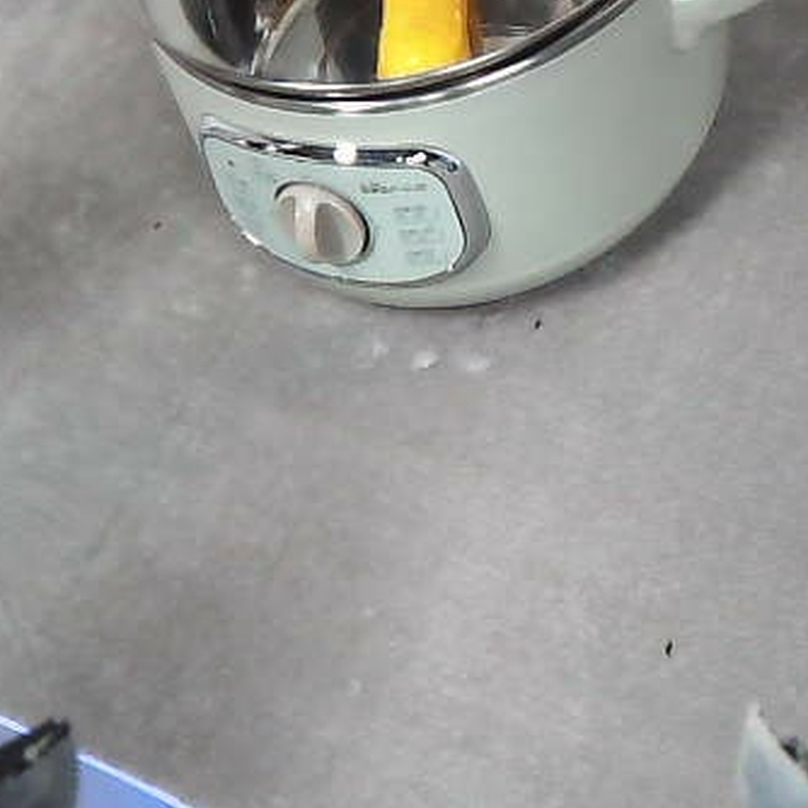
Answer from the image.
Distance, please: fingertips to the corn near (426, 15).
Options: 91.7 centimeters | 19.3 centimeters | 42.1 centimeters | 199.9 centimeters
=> 42.1 centimeters
